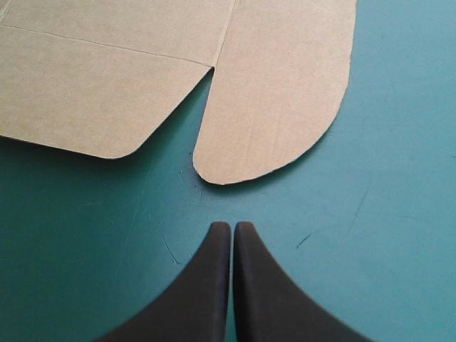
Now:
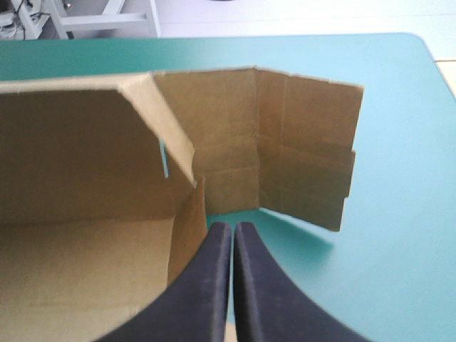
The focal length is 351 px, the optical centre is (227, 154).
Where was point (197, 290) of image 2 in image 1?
on the gripper
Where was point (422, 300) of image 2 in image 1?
out of view
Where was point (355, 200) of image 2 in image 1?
out of view
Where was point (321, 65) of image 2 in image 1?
out of view
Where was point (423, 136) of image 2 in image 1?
out of view
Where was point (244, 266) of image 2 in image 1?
on the gripper
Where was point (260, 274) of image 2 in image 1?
on the gripper
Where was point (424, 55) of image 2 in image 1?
out of view
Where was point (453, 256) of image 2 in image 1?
out of view
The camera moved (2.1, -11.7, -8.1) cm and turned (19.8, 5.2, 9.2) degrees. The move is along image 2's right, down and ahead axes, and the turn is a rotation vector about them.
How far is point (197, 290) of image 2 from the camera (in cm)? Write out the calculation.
In image 1: it moves with the camera, so can't triangulate
Depth by eye ≈ 7.8 cm
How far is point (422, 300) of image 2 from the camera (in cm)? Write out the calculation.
In image 1: out of view, so can't triangulate
Depth by eye ≈ 34.8 cm
